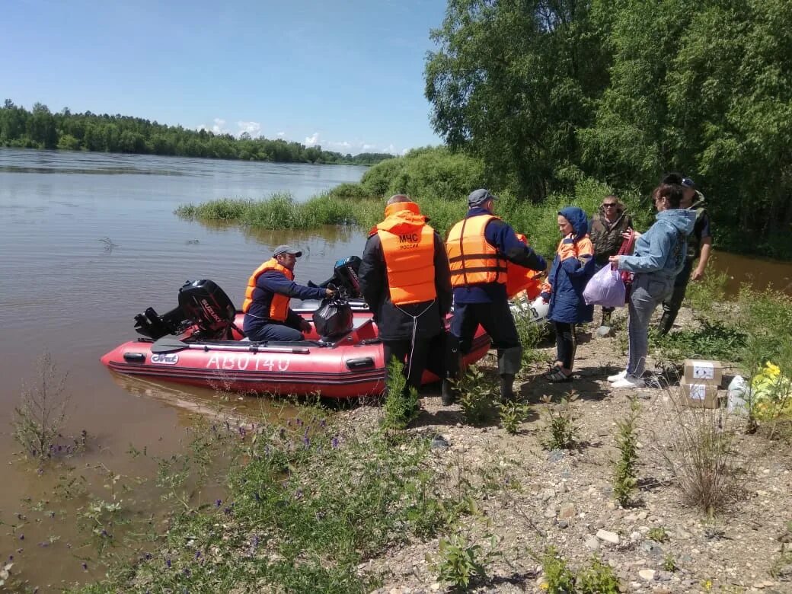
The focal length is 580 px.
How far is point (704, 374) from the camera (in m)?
4.04
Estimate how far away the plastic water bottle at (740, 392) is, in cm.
375.2
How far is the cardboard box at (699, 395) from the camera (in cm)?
394.3
